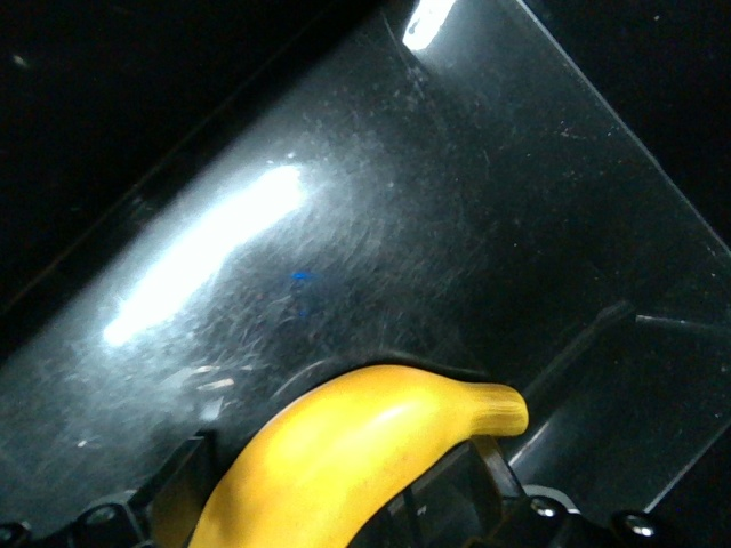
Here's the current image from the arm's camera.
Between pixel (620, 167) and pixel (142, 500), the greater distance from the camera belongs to pixel (620, 167).
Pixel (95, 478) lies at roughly 14.6 cm from the camera.
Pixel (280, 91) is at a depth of 14.8 cm.
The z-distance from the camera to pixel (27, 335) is 14.2 cm.
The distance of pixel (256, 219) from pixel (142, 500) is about 8.8 cm.
